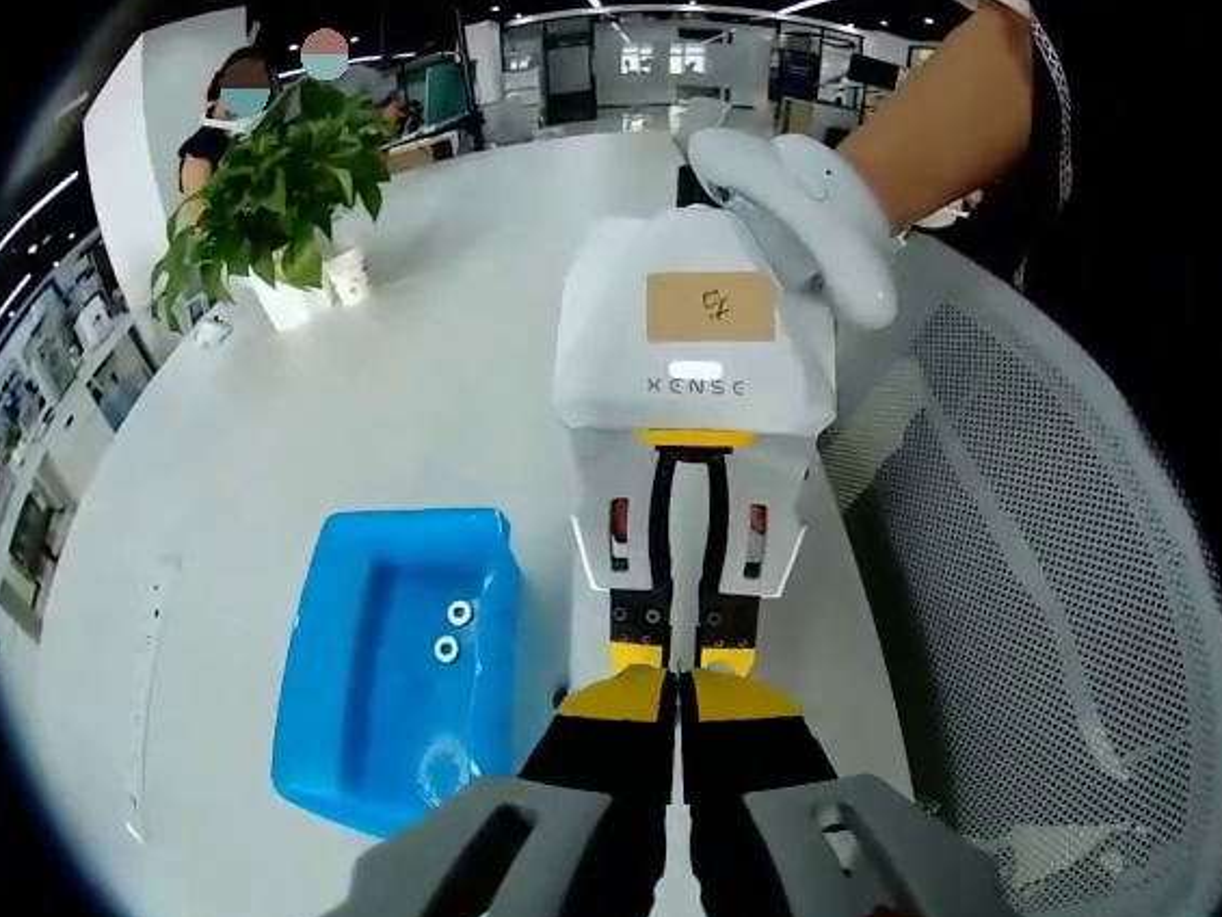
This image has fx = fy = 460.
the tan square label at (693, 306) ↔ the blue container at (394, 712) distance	25 centimetres
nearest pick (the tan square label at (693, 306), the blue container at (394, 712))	the tan square label
